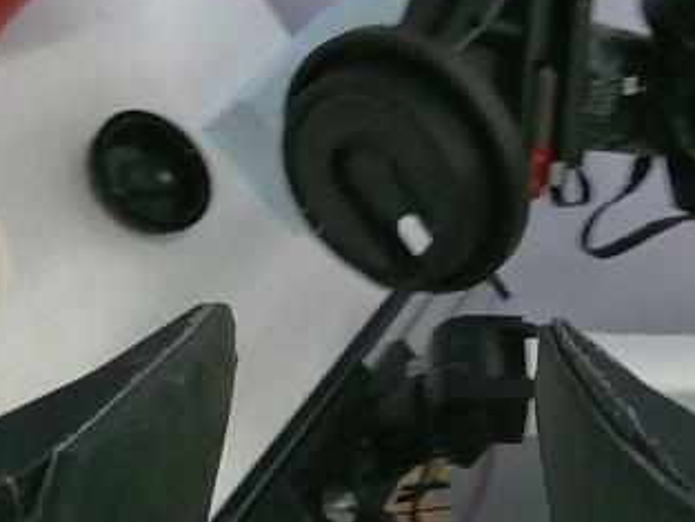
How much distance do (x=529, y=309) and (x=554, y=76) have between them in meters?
0.626

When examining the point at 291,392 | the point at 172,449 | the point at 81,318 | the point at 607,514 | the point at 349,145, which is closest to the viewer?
the point at 607,514

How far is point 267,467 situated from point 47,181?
23.2 centimetres

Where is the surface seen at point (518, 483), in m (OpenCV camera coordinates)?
(0.158, 0.204, 0.803)

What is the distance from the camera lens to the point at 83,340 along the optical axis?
20.61 inches

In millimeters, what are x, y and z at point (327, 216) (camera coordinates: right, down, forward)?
(-6, -14, 280)

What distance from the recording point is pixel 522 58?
31.6 cm

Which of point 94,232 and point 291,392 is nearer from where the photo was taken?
point 94,232

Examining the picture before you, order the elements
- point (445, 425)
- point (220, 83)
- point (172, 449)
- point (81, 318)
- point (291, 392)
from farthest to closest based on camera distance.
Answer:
point (220, 83)
point (291, 392)
point (445, 425)
point (81, 318)
point (172, 449)

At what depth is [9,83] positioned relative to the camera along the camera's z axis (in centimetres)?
56.2

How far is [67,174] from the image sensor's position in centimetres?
56.6

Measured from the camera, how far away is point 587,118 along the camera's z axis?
35.3 centimetres

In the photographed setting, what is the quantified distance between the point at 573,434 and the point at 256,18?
0.745m

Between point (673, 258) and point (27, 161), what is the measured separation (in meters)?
0.597

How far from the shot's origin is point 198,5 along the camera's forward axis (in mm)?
745

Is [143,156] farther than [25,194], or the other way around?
[143,156]

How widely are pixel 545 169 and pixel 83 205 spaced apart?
1.111 feet

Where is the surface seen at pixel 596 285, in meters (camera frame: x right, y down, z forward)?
(0.256, 0.025, 0.886)

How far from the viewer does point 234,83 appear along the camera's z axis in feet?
2.413

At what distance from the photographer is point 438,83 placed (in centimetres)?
24.8

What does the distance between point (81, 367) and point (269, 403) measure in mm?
145

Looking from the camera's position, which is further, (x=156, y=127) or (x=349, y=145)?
(x=156, y=127)

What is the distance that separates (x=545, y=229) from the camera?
88.3 centimetres
